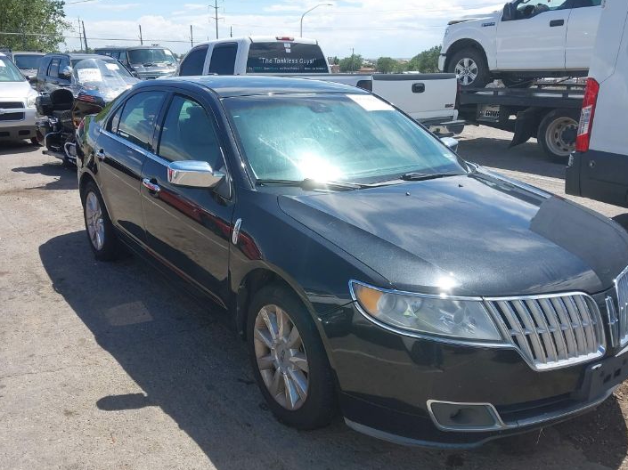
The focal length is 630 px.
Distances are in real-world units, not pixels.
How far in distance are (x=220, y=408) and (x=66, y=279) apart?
2.65 m

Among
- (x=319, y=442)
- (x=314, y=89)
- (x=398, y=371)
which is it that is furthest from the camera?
(x=314, y=89)

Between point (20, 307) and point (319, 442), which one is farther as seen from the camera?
point (20, 307)

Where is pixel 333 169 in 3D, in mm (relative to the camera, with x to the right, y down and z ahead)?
(118, -393, 3786)

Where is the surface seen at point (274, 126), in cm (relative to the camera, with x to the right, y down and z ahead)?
(-25, -68, 396)

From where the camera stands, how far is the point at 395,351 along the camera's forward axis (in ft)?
8.59

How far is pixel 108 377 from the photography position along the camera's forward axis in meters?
3.82

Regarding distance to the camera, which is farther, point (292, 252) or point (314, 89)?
point (314, 89)

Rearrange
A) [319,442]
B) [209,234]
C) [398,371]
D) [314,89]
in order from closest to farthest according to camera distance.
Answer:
[398,371] < [319,442] < [209,234] < [314,89]

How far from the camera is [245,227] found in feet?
11.2

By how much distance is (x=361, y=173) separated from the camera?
3.84 m

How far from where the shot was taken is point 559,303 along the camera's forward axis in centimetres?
267

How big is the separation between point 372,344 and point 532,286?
73 cm

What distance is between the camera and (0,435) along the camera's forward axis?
3255 millimetres

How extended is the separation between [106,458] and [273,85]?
8.78 feet

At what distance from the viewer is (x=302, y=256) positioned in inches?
118

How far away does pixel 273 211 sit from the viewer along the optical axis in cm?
333

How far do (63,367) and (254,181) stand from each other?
1729 mm

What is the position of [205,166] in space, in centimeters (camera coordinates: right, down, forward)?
(-61, -38, 357)

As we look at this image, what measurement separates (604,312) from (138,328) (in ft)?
10.1

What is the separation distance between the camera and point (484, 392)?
101 inches

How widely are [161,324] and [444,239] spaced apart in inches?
95.4

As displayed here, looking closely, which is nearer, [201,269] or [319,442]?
[319,442]
